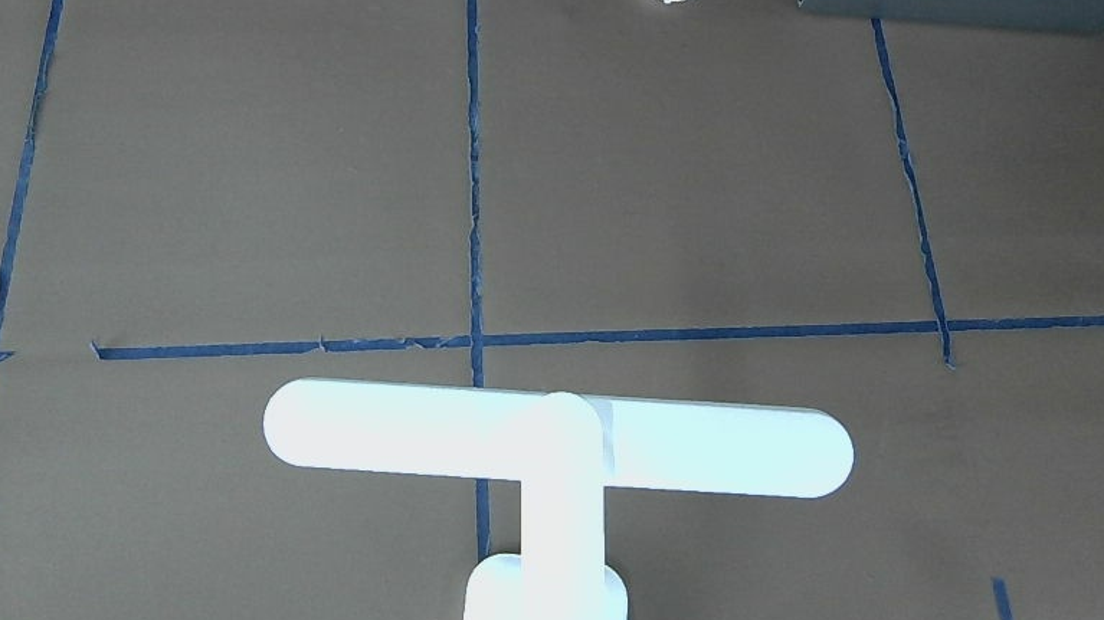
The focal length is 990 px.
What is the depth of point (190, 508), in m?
0.775
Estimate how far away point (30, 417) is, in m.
0.793
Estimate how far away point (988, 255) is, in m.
0.889
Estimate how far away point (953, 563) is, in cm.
77.7
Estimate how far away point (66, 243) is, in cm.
85.4
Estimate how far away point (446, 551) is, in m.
0.766
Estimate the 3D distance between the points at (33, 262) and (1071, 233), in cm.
91.3
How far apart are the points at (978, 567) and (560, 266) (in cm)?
40.9
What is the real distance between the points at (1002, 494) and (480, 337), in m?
0.444
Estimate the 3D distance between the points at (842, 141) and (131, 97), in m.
0.661
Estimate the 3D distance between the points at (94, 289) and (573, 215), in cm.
41.5
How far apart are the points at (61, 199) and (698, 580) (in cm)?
63.0
